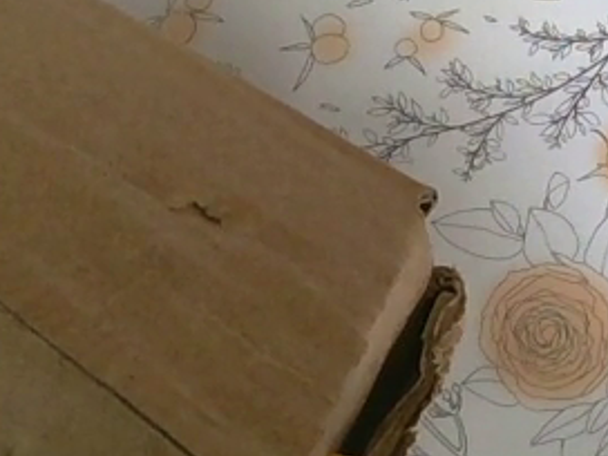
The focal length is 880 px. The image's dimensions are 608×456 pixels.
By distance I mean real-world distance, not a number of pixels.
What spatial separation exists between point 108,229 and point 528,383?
0.180 m

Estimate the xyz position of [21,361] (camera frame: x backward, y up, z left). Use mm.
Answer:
(-91, -14, 29)

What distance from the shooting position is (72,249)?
9.3 centimetres

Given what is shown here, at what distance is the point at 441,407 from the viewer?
0.252 metres

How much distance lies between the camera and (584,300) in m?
0.246

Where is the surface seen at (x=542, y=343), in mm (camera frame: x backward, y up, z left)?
(-248, -32, -67)

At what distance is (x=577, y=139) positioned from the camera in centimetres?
24.8

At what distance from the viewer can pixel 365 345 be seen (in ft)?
0.292

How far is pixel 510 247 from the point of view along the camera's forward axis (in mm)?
250

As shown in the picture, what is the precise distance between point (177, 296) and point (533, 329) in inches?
6.95

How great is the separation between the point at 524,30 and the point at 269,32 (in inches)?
2.96

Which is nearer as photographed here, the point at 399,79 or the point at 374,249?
the point at 374,249

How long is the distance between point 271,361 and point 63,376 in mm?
22

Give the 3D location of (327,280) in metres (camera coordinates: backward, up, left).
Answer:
(-0.093, -0.005, -0.002)

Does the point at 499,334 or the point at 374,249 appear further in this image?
the point at 499,334

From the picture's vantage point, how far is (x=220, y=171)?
0.333 feet

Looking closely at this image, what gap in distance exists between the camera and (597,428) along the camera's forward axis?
0.804 feet

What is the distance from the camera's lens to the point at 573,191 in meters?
0.248

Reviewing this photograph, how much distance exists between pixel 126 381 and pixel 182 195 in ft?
0.081

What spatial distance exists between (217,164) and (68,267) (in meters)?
0.021
